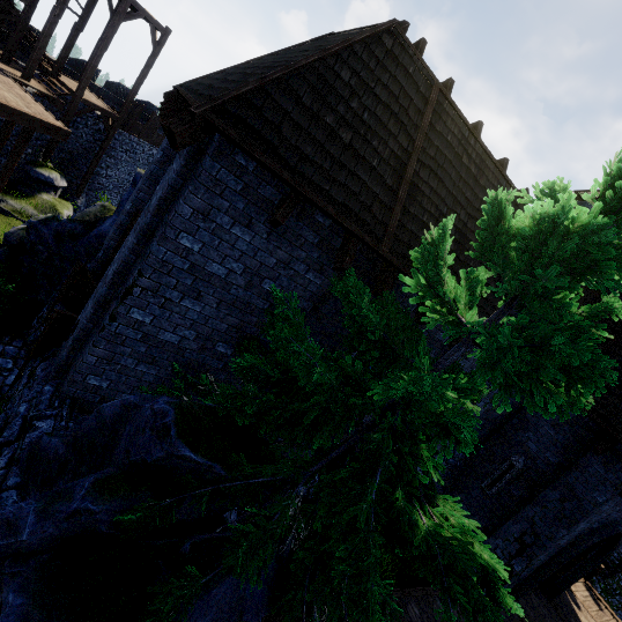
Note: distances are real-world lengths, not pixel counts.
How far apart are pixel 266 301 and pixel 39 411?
4.12m

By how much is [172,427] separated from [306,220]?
12.3 ft

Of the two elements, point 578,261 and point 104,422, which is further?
point 104,422

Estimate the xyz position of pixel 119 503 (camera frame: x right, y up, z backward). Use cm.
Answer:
(-183, -184, -359)

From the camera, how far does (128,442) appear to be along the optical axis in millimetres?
4263

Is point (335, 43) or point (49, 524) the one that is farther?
point (335, 43)

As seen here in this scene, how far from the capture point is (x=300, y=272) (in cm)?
659

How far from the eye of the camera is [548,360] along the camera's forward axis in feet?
11.6

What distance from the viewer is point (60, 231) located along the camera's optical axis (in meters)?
11.0

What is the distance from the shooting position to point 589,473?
32.9 ft

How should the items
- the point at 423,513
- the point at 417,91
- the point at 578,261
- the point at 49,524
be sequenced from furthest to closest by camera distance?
the point at 417,91
the point at 423,513
the point at 578,261
the point at 49,524

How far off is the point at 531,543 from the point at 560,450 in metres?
2.72

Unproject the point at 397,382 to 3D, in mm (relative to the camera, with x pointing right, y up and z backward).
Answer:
(868, -711, -3736)

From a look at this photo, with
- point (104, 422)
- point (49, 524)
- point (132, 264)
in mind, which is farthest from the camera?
point (132, 264)

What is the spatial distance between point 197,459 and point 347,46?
6.21 meters

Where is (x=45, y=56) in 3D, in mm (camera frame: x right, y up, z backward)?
(-14262, 13729, -19712)

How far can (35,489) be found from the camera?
485 centimetres

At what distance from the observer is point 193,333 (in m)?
6.53

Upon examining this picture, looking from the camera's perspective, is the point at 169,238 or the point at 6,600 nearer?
the point at 6,600

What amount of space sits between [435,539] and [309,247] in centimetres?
448

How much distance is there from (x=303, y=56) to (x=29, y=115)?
13978 millimetres

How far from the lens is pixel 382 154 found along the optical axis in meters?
6.24

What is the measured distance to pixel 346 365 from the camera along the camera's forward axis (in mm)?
4754
